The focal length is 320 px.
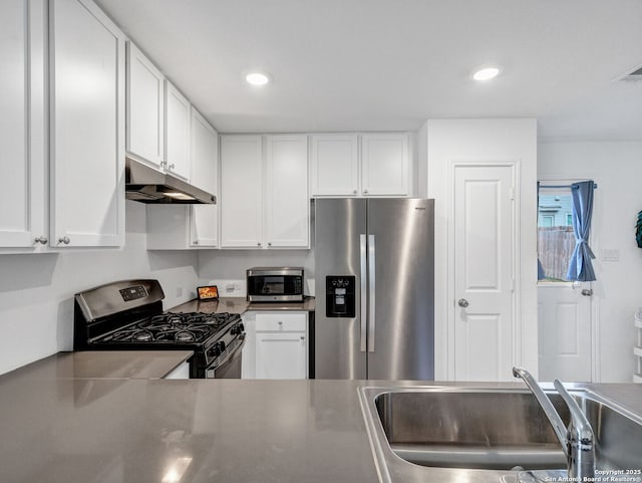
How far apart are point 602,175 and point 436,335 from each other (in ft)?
7.97

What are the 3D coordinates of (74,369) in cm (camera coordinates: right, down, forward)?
(-101, 52, 133)

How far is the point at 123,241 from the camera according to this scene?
1.50 meters

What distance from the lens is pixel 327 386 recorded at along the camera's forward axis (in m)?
1.07

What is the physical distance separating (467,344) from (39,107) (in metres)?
2.89

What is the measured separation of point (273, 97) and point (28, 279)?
5.71ft

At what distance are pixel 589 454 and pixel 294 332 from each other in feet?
7.31

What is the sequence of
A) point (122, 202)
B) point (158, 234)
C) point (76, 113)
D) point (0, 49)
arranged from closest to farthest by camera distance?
point (0, 49)
point (76, 113)
point (122, 202)
point (158, 234)

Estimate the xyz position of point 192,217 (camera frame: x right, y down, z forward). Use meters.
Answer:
(-1.00, -0.19, 2.51)

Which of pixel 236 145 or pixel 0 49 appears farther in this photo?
pixel 236 145

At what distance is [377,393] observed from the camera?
1024 mm

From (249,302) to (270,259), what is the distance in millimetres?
537

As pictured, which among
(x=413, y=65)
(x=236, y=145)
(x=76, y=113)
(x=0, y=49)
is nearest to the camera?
(x=0, y=49)

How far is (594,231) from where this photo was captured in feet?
10.6

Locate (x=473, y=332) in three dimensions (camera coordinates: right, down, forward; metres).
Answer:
(1.23, 0.73, 2.61)

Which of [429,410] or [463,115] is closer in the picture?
[429,410]

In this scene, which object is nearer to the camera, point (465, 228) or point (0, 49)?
point (0, 49)

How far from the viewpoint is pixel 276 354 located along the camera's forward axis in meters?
2.67

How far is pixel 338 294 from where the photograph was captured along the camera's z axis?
2.51 meters

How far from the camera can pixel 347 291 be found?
2506 mm

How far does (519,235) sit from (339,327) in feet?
5.31

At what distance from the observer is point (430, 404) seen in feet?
3.39

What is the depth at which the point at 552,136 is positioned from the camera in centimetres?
310
